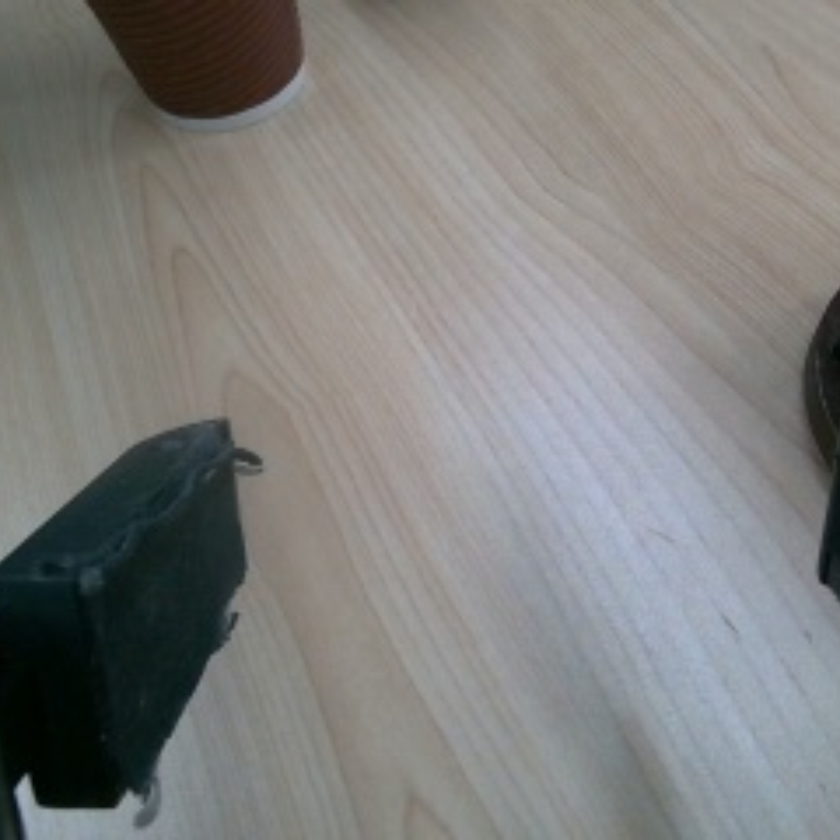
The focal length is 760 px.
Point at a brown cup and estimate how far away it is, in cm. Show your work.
Pixel: (211, 50)
Opposite edges: (127, 64), (299, 64)
Span in the image = 299 - 127 = 172 px
Actual span ≈ 6.1 cm
Distance from the camera = focal length × actual span / span in the image = 760 × 6.1 / 172 = 27.0 cm
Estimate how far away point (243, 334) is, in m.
0.23
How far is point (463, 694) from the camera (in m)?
0.17
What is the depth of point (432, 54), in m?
0.30
